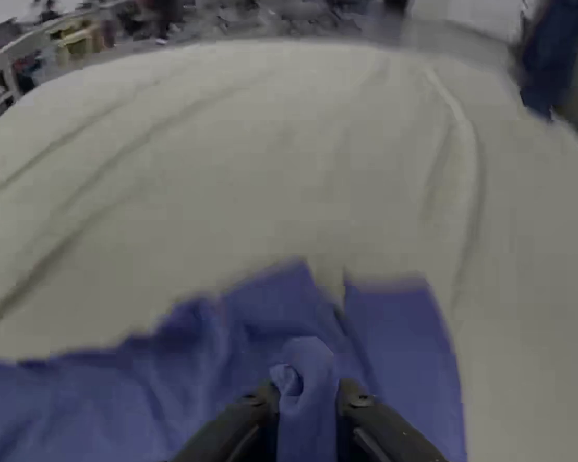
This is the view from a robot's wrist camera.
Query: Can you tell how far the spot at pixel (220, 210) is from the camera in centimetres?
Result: 31.5 centimeters
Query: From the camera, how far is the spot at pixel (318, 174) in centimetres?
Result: 35.1 centimeters
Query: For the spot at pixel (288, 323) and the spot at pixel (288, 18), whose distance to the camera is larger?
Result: the spot at pixel (288, 18)
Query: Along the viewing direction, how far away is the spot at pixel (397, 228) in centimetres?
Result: 29.0 centimeters
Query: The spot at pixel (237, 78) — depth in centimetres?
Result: 58.1 centimeters
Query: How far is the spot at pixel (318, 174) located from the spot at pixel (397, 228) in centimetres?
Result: 11.7 centimeters
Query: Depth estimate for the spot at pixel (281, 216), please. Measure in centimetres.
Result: 30.6 centimeters
